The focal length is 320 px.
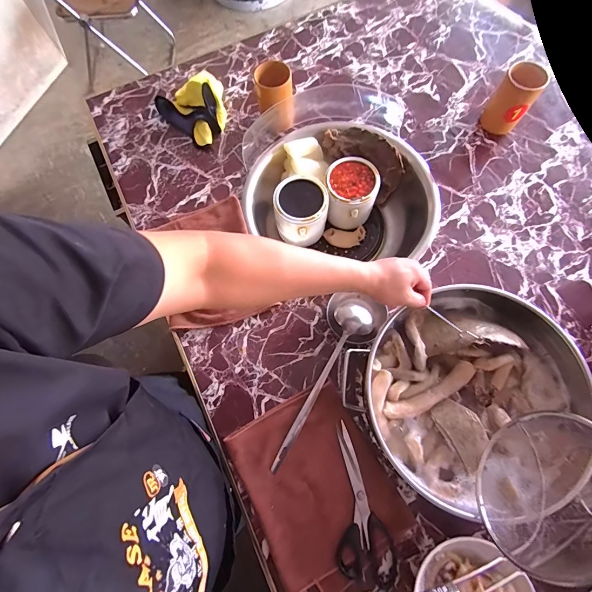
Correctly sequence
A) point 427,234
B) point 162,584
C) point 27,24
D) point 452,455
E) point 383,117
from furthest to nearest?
point 27,24, point 383,117, point 427,234, point 452,455, point 162,584

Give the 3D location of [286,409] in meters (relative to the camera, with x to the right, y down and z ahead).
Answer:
(-0.018, 0.214, 0.604)

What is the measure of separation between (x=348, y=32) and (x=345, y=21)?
4.1 cm

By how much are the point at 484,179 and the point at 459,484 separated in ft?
2.121

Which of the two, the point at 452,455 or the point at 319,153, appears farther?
the point at 319,153

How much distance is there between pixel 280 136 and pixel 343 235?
296 millimetres

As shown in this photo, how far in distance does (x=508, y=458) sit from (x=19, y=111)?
2.738 m

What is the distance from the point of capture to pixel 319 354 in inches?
25.23

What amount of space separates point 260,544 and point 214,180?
2.466ft

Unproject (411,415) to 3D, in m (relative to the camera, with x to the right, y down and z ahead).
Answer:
(0.199, 0.205, 0.549)

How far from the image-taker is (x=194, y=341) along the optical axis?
0.658m

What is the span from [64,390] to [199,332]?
476 millimetres

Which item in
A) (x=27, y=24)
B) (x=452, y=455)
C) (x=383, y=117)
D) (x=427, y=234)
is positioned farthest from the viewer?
(x=27, y=24)

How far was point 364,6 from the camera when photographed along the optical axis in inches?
37.65

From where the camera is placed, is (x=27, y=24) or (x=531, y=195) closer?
(x=531, y=195)

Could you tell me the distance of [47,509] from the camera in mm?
179

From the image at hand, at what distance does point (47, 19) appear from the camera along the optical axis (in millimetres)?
1652

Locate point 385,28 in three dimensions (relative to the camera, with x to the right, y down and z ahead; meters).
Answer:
(0.258, -0.766, 0.918)

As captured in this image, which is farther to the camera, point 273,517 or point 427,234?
point 427,234

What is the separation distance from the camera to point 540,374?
0.574 m

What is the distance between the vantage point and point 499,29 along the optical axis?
2.950 ft

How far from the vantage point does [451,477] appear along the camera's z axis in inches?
20.60

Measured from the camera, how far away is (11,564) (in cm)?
15.8
